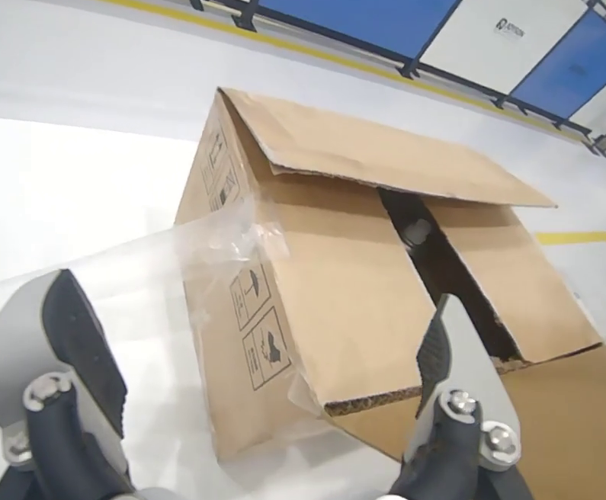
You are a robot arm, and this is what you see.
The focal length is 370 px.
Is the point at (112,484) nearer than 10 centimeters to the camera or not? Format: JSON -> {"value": true}
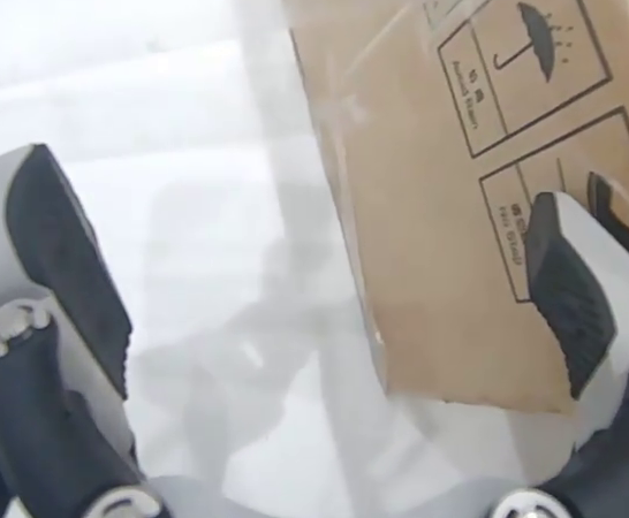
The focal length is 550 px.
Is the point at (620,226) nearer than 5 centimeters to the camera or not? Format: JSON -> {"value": false}
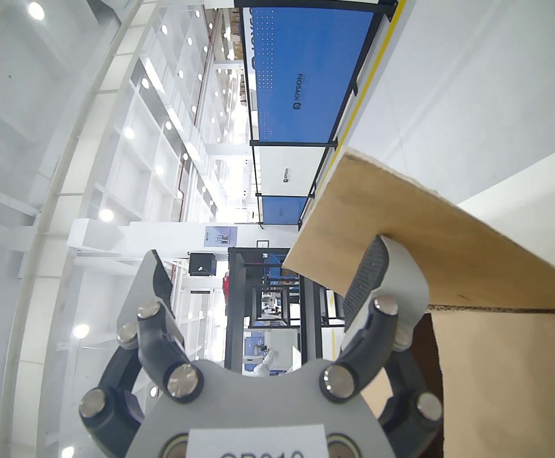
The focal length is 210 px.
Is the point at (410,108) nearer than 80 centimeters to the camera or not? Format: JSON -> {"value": false}
